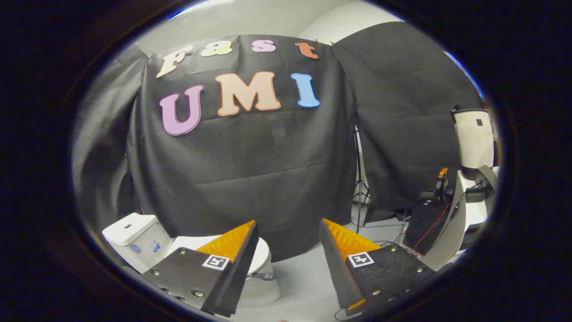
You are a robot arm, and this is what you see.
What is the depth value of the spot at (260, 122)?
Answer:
29.7 in.
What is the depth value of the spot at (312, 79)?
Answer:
32.9 in.
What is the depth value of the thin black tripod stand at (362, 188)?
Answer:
41.3 in.
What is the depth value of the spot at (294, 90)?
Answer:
31.5 in.
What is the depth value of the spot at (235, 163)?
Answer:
28.9 in.
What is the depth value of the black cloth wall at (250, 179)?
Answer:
29.9 in.
